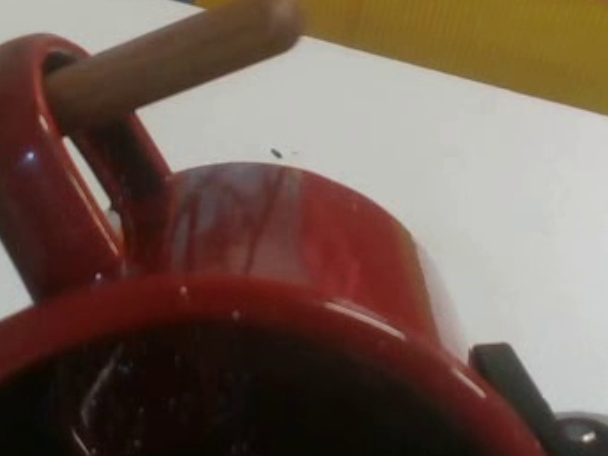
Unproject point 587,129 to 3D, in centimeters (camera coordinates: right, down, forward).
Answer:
(15.9, -5.5, 60.4)

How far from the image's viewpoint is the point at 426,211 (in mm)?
549

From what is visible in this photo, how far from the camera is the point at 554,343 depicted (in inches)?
19.77

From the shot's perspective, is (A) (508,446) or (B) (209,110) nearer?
(A) (508,446)

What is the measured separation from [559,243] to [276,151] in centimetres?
15.3

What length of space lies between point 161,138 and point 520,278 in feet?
0.65

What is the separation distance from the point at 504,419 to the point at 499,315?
0.41 m

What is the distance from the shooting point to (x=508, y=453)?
0.11 meters

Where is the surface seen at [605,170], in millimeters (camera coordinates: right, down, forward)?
(163, -31, 583)

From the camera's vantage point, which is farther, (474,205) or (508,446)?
(474,205)

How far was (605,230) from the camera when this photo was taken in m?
0.55

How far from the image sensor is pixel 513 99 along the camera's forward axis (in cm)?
61.5

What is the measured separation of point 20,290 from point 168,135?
0.12 m

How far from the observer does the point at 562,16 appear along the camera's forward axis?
2.869 ft

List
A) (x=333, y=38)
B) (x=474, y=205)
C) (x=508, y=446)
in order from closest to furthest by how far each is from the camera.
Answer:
(x=508, y=446)
(x=474, y=205)
(x=333, y=38)

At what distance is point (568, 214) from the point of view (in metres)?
0.56

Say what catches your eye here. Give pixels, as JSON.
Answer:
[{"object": "red mug", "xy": [288, 264]}]

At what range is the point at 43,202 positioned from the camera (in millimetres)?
117
